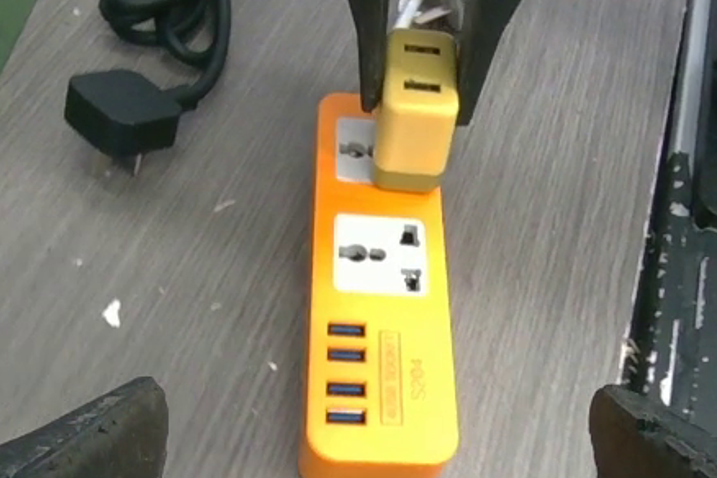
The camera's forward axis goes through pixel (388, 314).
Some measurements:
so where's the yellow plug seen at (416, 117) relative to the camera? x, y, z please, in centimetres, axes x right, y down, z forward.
(0.9, -6.6, 23.6)
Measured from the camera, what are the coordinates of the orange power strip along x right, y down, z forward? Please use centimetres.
(-0.2, 2.2, 23.0)
